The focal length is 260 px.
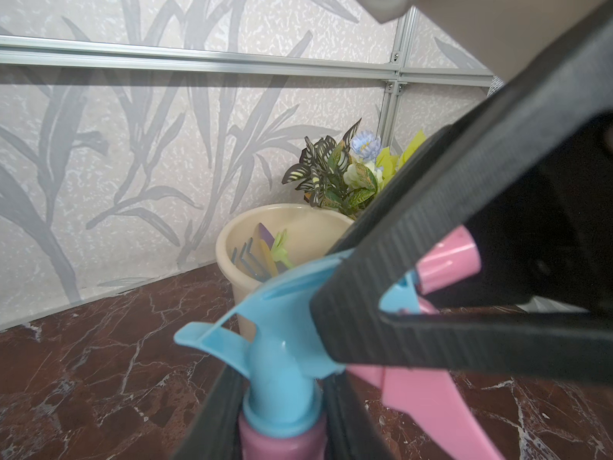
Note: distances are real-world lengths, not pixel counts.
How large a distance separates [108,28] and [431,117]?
0.697 meters

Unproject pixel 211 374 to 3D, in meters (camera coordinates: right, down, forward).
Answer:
(-0.142, 0.200, 0.372)

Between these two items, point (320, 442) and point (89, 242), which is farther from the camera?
point (89, 242)

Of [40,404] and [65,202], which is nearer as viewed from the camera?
[40,404]

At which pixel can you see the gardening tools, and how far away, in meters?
[262,255], 0.398 meters

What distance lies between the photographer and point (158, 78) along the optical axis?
0.421 metres

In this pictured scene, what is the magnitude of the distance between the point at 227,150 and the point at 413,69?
50.4 centimetres

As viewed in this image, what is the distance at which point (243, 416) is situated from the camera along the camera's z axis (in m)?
0.074

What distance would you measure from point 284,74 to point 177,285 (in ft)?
1.518

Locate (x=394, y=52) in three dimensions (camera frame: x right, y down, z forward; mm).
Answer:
(225, -435, 697)

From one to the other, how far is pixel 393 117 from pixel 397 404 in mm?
799

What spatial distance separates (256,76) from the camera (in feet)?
1.711

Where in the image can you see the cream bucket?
(231, 243)

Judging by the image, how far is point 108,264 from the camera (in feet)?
1.594

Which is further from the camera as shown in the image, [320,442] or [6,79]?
[6,79]

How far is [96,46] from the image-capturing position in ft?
1.106

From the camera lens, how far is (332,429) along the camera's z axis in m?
0.071

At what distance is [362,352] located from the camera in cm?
6.1

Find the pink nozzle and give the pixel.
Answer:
[446,259]

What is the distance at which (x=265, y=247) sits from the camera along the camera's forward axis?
1.287 feet
